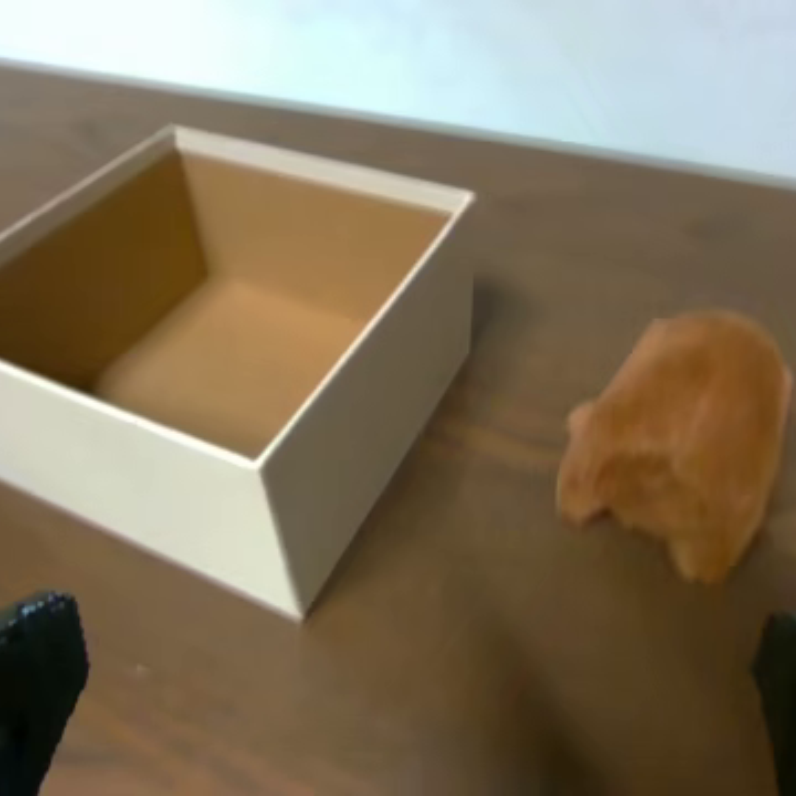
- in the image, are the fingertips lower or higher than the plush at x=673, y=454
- In the image, the fingertips appear lower than the plush at x=673, y=454.
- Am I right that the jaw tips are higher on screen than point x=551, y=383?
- No.
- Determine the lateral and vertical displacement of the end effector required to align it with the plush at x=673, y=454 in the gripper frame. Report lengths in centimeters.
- To center the plush at x=673, y=454 on the tool axis, the gripper moves 9.9 cm right and 6.4 cm down.
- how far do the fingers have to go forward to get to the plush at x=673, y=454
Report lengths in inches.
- In the pointing direction, the distance still to close between the jaws and the plush at x=673, y=454 is 6.7 in.
